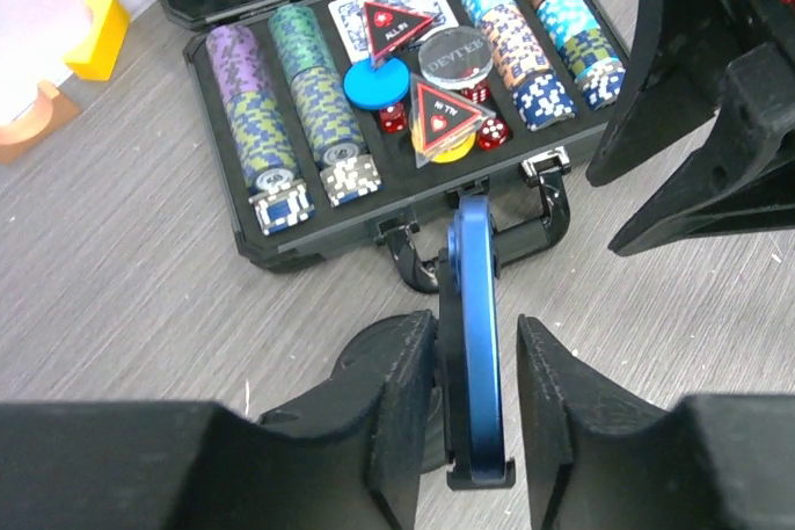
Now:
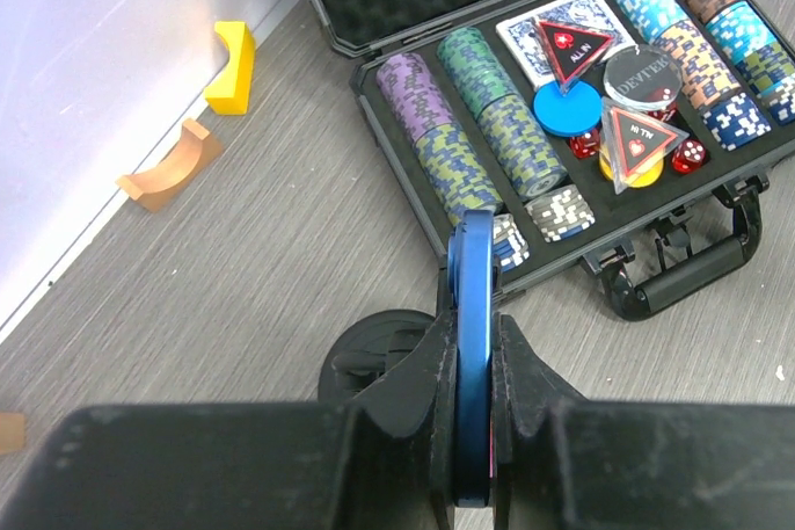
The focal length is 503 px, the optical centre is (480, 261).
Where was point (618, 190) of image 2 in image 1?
[419, 164]
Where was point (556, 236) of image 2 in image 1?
[336, 200]
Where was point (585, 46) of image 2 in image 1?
[402, 25]
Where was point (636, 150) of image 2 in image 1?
[438, 125]
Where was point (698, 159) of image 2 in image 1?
[497, 137]
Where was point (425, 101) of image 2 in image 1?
[237, 69]
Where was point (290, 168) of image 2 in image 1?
[138, 132]
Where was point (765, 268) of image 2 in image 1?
[579, 253]
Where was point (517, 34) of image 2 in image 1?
[345, 13]
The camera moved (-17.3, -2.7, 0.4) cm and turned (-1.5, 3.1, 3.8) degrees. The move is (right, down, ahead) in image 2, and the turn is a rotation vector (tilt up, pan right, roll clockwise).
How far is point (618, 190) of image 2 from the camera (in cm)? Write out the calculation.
In image 1: (419, 164)
Lens distortion: small
Corrected for the turn = (419, 164) rotated by (1.5, -3.1, -3.8) degrees = (384, 155)
Disparity in x = 384 − 618 = -234 px
Pixels from centre = 384 − 480 = -96 px
Depth = (focal length × move right − pixels from centre × move ahead) / disparity = (503 × (-17.3) − (-96) × 0.4) / (-234) = (-8701.9 − (-38.4)) / (-234) = -8663.5 / (-234) = 37.0 cm
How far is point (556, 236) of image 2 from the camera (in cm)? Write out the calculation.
In image 1: (336, 200)
Lens distortion: small
Corrected for the turn = (336, 200) rotated by (1.5, -3.1, -3.8) degrees = (301, 196)
Disparity in x = 301 − 556 = -255 px
Pixels from centre = 301 − 480 = -179 px
Depth = (focal length × move right − pixels from centre × move ahead) / disparity = (503 × (-17.3) − (-179) × 0.4) / (-255) = (-8701.9 − (-71.6)) / (-255) = -8630.3 / (-255) = 33.8 cm
